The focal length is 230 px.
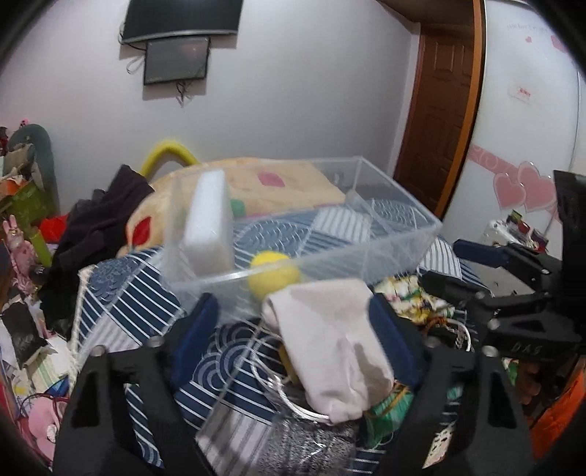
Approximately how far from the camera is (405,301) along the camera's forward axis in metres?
0.187

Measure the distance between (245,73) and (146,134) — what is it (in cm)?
74.5

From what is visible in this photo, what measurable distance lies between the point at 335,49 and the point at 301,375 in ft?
6.301

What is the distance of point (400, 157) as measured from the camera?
81.17 inches

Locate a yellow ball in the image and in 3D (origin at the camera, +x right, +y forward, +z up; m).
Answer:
(273, 275), at (-0.014, 0.151, -0.026)

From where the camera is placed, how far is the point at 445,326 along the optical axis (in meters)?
0.150

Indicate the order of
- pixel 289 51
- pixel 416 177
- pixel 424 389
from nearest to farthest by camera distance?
pixel 424 389 → pixel 289 51 → pixel 416 177

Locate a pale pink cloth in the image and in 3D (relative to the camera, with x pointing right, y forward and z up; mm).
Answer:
(329, 344), at (21, 117, -62)

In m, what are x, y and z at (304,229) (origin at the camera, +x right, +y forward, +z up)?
(0.014, 0.286, 0.009)

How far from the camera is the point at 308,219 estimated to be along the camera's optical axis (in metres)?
0.304

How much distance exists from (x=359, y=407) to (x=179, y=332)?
0.102 metres

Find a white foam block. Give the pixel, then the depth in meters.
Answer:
[208,227], 0.157 meters

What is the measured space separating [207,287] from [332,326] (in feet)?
0.272

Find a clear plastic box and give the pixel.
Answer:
[396, 252]

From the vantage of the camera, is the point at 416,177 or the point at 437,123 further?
the point at 416,177

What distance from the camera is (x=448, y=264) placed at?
0.260 metres

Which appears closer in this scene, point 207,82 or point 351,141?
point 207,82

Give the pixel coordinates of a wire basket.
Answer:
(292, 406)

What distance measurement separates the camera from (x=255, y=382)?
0.150m

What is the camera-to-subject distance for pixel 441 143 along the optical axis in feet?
5.170

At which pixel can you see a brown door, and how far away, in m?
(439,109), 1.485 m

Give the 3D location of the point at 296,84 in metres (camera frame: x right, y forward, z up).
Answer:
(0.023, 1.341, 1.088)

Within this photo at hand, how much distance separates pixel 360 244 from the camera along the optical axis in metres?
0.168
